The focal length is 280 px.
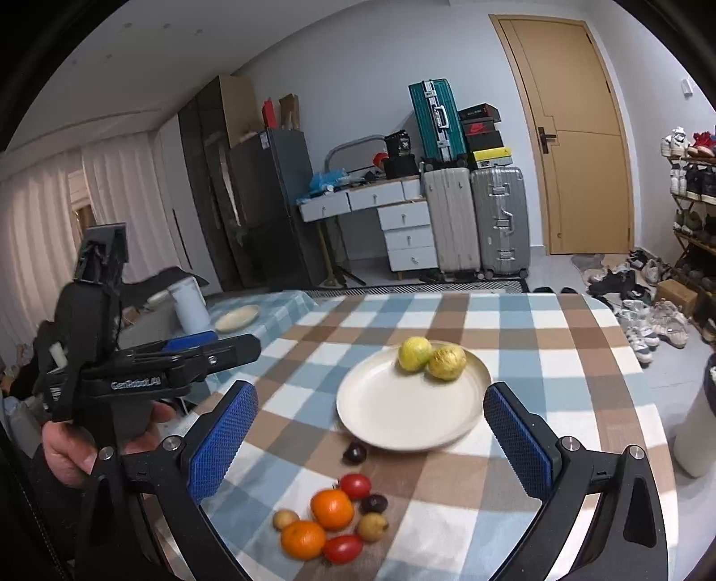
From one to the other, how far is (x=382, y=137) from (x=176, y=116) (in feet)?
9.38

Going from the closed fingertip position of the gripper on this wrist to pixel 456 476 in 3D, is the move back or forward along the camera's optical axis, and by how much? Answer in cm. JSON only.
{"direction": "forward", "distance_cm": 11.2}

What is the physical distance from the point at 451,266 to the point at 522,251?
58.9 cm

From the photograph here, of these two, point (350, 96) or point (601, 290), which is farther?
point (350, 96)

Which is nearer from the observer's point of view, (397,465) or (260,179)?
(397,465)

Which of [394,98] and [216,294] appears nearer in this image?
[394,98]

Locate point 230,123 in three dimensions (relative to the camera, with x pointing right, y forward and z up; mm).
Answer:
(-1514, 2170, 2012)

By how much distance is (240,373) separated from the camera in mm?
521

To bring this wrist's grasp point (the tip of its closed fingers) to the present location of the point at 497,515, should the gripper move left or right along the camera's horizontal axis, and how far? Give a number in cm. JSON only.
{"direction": "right", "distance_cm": 11.9}

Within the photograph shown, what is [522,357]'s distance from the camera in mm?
385

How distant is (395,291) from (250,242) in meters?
1.76

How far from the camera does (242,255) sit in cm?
296.0

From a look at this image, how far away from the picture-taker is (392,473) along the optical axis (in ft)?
0.87

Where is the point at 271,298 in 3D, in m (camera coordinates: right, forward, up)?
(-0.477, 1.260, 0.051)

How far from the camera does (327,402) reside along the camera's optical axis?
0.40 meters

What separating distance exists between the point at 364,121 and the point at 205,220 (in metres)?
2.27

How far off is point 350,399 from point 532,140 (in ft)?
9.38

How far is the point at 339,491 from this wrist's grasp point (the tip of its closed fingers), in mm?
169

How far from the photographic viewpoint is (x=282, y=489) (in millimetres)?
261

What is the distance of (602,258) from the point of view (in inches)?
79.13

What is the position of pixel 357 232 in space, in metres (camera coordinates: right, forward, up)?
(-0.144, 2.832, 0.812)

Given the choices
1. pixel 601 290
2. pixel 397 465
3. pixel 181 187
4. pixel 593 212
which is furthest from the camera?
pixel 181 187

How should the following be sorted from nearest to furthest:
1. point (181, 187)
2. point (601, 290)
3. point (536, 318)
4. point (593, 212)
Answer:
point (536, 318)
point (601, 290)
point (593, 212)
point (181, 187)

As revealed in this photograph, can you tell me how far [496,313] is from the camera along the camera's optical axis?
20.41 inches

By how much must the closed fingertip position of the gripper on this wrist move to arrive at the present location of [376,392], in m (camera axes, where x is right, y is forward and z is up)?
(0.006, 0.261, -0.086)

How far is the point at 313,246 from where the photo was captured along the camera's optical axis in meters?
2.65

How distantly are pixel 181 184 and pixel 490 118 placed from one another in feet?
11.85
